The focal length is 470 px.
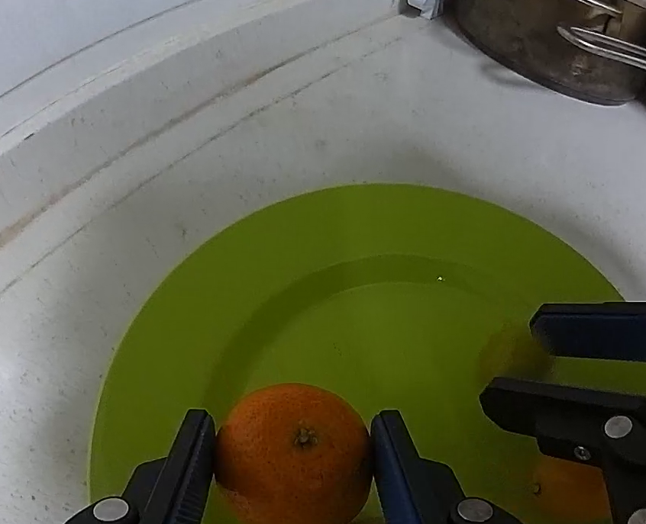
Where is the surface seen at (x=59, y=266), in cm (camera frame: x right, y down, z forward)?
(-11.9, 0.0, 19.0)

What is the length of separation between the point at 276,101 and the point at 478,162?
124 millimetres

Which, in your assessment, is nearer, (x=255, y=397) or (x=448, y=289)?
(x=255, y=397)

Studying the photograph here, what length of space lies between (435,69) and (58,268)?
0.279 metres

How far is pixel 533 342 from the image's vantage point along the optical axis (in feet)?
0.490

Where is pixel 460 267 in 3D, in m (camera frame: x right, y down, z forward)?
(0.058, 0.002, 0.190)

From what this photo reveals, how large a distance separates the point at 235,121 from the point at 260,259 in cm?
11.6

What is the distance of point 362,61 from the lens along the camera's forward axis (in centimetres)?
31.2

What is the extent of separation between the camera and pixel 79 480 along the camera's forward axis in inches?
5.34

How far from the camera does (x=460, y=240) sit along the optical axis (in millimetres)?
194

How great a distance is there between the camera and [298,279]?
0.587ft

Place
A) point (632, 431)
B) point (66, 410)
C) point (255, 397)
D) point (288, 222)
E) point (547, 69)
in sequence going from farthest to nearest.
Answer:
point (547, 69), point (288, 222), point (66, 410), point (255, 397), point (632, 431)

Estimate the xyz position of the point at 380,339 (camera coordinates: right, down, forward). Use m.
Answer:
(0.022, 0.029, 0.174)

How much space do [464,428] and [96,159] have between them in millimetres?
214

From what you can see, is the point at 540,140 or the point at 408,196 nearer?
the point at 408,196

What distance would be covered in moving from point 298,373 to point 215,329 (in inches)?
1.31

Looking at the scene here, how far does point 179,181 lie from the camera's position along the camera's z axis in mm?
226

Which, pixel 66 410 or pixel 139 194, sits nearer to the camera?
pixel 66 410

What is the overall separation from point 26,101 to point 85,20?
48 millimetres

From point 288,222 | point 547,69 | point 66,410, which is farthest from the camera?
point 547,69

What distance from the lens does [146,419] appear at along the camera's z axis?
0.136 metres

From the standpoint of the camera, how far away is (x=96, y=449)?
0.408ft

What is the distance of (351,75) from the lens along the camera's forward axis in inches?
11.73
